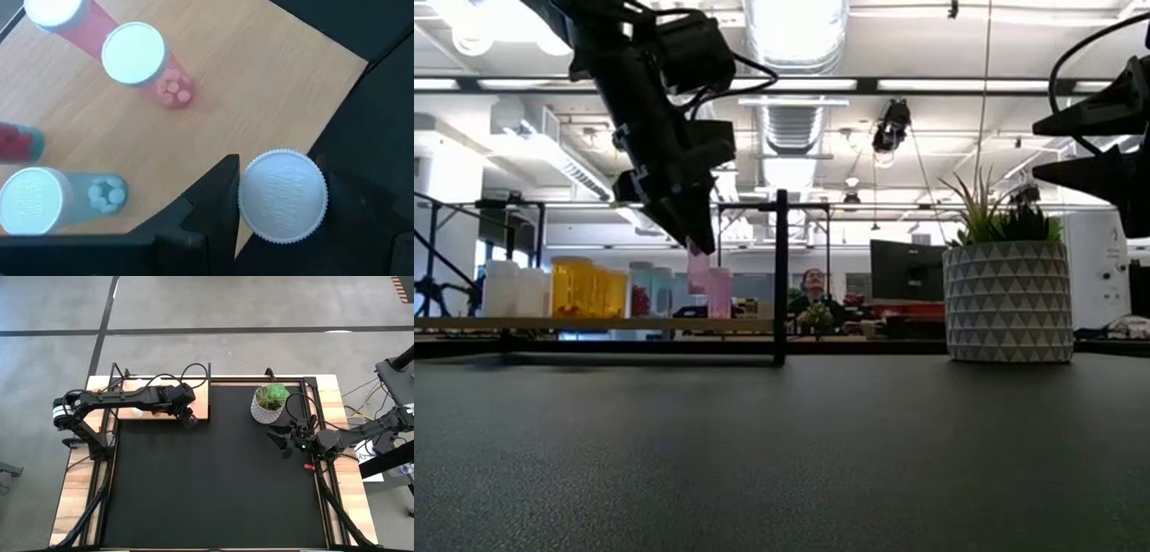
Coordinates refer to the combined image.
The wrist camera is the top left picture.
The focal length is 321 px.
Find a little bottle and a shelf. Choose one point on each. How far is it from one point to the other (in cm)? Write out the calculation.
Little bottle: pixel (283, 197), depth ≈ 9.1 cm
Shelf: pixel (217, 60), depth ≈ 18.9 cm
Offset across the image ≈ 6.2 cm
Depth offset = 18.9 - 9.1 = 9.8 cm
Straight-line distance = √(offset across the image² + depth offset²) = √(6.2² + 9.8²) = 11.6 cm
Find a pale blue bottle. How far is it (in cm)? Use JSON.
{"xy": [44, 200], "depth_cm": 11.9}
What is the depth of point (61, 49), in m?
0.196
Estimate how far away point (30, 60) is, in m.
0.196
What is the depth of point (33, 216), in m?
0.118
